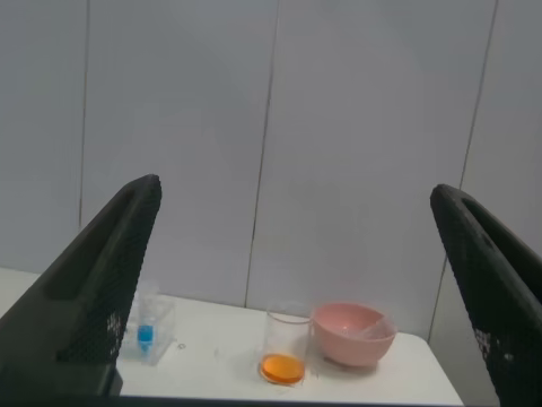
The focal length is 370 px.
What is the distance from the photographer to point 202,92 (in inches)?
29.60

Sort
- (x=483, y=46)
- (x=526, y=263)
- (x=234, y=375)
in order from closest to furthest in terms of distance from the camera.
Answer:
(x=526, y=263) < (x=234, y=375) < (x=483, y=46)

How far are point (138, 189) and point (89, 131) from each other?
0.787 meters

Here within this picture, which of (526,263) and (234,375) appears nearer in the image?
(526,263)

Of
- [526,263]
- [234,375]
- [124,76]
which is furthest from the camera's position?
[124,76]

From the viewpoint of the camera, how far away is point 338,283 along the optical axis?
0.784m

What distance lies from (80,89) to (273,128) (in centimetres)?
42.4

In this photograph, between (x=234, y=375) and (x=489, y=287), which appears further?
(x=234, y=375)

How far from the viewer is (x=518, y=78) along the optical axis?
2.254ft

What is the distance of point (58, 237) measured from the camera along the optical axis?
0.843m

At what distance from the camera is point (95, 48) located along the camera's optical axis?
0.758 m

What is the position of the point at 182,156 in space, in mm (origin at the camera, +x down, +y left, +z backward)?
(-100, 189, -779)

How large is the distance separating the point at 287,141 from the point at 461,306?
1.637ft

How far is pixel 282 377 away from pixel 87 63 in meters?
0.723

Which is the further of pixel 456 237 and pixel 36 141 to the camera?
pixel 36 141

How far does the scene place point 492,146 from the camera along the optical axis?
70.8 cm

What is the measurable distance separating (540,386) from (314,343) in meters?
0.662

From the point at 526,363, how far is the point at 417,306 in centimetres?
76.5

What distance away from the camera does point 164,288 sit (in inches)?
32.69

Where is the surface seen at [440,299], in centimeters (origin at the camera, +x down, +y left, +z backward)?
(20.0, -35.5, -76.7)

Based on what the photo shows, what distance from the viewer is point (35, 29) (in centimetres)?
76.4

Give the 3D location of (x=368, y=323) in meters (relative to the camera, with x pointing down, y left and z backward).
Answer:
(0.230, -0.186, -0.699)

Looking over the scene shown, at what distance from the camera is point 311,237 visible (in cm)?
77.6
